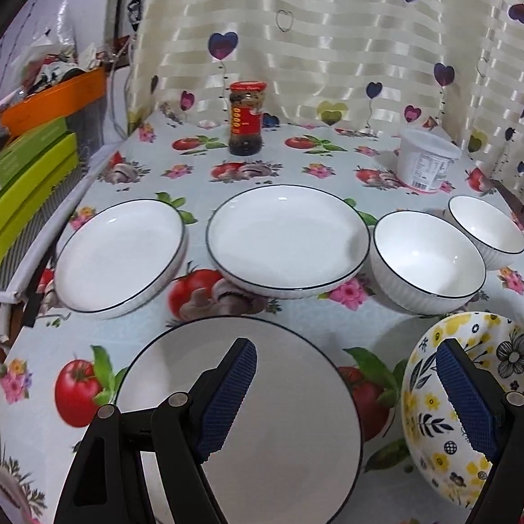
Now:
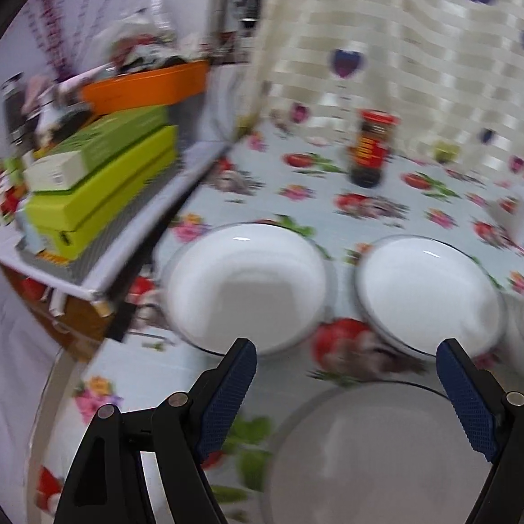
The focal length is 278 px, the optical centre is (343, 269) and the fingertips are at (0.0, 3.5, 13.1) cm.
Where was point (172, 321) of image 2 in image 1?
[63, 298]
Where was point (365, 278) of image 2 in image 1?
[217, 231]
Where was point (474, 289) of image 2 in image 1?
[340, 226]
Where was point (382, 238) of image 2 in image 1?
[240, 193]
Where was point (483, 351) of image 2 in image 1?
[344, 281]
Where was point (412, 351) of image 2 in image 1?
[263, 289]
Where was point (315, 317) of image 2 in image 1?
[171, 272]
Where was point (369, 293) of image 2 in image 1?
[219, 243]
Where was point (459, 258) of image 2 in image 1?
[324, 199]
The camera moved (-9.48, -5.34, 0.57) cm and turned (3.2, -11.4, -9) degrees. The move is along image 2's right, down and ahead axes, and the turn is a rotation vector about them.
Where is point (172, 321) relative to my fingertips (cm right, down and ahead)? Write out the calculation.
Match in image 1: (63, 298)
Lens distortion: too large to triangulate
Estimated depth ~ 21.9 cm
Right of the camera ~ -15.8 cm
Down from the camera ~ 4.9 cm
From the fingertips = (right, down, depth) - fingertips = (-15.8, 4.9, 21.9) - (0.0, 3.5, 13.1) = (-15.8, 1.4, 8.8) cm
Would the fingertips close on that exact spot? no
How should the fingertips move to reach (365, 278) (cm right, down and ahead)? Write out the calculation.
Match in image 1: (217, 231)
Lens distortion: too large to triangulate
Estimated depth ~ 29.4 cm
Right of the camera = (x - centre x) * depth / focal length = (365 - 343) * 29.4 / 278 = 2.3 cm
Down from the camera = (y - centre y) * depth / focal length = (278 - 269) * 29.4 / 278 = 1.0 cm
From the fingertips = (right, down, depth) - fingertips = (2.3, 1.0, 29.4) - (0.0, 3.5, 13.1) = (2.3, -2.5, 16.3) cm
Would the fingertips close on that exact spot? no
